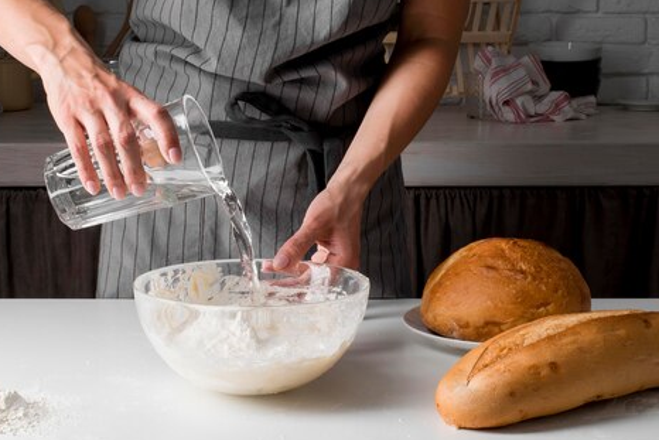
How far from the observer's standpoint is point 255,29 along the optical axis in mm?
1295

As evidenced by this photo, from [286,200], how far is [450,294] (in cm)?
43

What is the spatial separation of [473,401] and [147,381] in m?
0.27

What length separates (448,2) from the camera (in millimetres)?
1376

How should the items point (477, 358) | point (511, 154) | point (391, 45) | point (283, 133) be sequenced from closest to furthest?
point (477, 358) < point (283, 133) < point (511, 154) < point (391, 45)

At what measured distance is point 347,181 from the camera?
46.2 inches

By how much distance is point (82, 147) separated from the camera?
0.92 m

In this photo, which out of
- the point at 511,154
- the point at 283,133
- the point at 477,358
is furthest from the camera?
the point at 511,154

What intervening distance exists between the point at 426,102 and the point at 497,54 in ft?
3.98

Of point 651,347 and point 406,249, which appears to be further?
point 406,249

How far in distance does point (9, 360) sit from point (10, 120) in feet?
4.96

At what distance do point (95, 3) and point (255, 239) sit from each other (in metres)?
1.53

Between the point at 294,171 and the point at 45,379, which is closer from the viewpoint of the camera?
the point at 45,379

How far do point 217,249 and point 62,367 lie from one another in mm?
451

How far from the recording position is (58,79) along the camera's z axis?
97 cm

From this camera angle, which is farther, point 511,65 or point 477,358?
point 511,65

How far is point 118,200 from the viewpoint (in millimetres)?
949

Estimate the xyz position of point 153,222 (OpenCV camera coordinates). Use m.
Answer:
(-0.22, 0.00, 1.39)

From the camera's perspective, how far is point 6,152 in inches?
82.3

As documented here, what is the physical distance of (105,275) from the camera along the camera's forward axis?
143 centimetres

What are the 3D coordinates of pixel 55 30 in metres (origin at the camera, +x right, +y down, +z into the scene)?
(-0.24, -0.17, 1.01)

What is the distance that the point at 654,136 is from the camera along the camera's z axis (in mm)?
2245

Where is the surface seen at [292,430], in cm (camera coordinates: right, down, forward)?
(-3, 15, 82)
